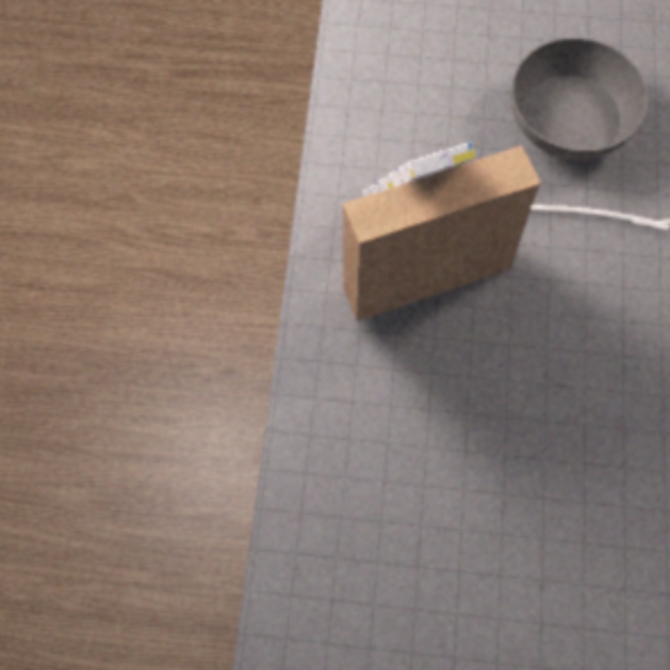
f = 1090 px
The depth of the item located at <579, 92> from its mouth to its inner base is 4 cm.
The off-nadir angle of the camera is 21°.
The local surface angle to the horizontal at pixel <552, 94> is 0°.
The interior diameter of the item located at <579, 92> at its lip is 11 cm.
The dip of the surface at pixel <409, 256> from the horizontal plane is 90°.
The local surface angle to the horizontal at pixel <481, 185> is 0°.
